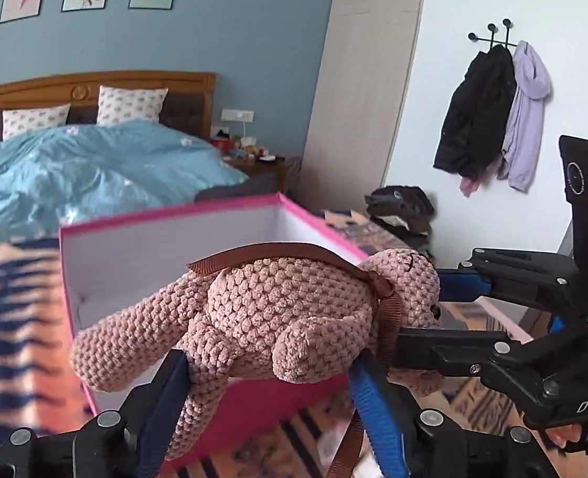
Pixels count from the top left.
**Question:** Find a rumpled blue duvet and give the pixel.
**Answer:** (58, 165)

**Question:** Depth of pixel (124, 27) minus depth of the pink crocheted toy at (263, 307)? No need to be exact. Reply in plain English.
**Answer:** Close to 56 inches.

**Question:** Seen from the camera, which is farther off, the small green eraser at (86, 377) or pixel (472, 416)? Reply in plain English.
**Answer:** I'd need a view that shows the small green eraser, and this one doesn't.

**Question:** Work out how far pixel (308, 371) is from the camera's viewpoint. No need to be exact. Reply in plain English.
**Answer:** Approximately 4 inches.

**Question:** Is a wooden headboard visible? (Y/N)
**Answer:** Y

